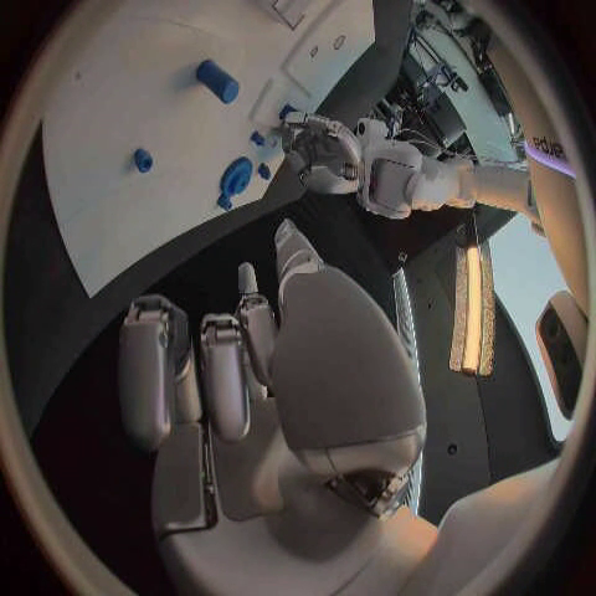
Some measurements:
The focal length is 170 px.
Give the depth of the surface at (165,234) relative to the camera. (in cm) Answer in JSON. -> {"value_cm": 19.4}
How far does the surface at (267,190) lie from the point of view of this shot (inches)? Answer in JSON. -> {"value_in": 16.2}
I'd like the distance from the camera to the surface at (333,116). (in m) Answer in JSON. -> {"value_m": 0.319}
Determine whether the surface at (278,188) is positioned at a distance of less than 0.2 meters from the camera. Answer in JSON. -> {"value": false}
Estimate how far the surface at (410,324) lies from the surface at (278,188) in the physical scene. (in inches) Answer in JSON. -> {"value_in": 74.3}
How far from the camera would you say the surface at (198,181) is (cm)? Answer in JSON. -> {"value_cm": 18.2}
